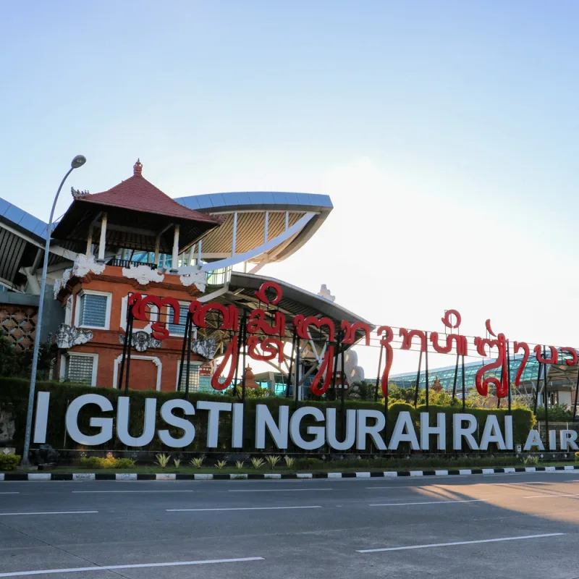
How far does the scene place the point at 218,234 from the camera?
45031 millimetres

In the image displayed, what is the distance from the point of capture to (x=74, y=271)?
3200 cm

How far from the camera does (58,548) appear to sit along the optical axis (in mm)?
7320

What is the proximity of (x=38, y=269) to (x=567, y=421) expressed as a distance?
32.7 meters

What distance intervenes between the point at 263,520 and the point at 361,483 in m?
9.88

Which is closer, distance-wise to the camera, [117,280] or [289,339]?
[117,280]

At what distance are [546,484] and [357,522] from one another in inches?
438

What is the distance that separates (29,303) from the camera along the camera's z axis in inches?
1388

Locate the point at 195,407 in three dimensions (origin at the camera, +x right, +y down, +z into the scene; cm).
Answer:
(-350, 438, 2522)

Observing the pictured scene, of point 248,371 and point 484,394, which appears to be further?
point 248,371

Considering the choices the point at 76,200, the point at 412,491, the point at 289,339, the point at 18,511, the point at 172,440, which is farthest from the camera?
the point at 289,339

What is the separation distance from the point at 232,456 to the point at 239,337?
16.3 feet

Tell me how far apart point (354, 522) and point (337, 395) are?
40.1 meters

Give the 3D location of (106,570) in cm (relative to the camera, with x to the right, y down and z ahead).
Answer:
(-170, 260, 630)

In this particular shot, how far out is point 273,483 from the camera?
18906 millimetres

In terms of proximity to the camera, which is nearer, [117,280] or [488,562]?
[488,562]

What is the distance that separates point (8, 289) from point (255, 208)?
627 inches

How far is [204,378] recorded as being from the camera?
1593 inches

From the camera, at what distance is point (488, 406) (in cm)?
6431

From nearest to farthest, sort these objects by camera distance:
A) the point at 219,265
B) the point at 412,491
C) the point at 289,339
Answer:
the point at 412,491
the point at 219,265
the point at 289,339

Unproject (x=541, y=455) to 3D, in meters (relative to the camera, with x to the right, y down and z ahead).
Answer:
(12.28, 8.11, 33.25)

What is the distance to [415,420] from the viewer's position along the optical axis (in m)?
30.2

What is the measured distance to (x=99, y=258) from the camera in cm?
3247
